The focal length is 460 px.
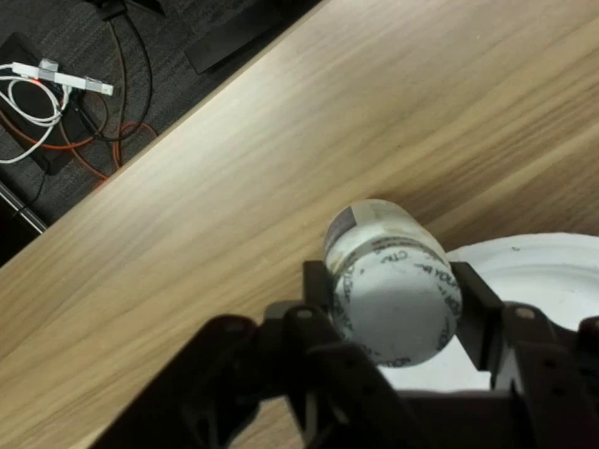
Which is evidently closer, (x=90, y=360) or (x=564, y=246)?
(x=564, y=246)

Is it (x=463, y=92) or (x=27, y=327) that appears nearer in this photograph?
(x=463, y=92)

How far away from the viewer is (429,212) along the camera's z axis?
0.783 feet

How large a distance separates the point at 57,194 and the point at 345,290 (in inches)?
58.88

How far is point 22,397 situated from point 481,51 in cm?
34.2

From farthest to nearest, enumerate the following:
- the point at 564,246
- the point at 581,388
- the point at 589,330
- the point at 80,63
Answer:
the point at 80,63 > the point at 564,246 > the point at 589,330 > the point at 581,388

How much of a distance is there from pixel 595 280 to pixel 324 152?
15.0 cm

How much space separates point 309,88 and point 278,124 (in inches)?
0.93

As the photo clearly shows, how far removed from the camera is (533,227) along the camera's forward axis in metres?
0.235

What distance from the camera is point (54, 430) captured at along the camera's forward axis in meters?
0.306

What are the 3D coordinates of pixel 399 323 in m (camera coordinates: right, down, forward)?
(0.031, 0.031, 0.143)

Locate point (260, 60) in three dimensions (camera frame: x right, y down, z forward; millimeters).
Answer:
(-19, -81, 227)

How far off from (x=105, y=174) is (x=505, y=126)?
4.444 feet

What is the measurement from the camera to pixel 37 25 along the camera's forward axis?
1.291 meters

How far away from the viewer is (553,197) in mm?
230

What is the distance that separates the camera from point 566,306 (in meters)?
0.242

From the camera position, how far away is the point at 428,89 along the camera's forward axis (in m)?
0.222

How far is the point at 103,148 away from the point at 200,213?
1.248 meters

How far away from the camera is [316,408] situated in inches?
3.98

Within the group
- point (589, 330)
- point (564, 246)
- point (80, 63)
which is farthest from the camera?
point (80, 63)

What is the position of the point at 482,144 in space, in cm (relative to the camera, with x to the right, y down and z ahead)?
(9.1, -4.0, 22.7)

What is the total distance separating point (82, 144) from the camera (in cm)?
136.8
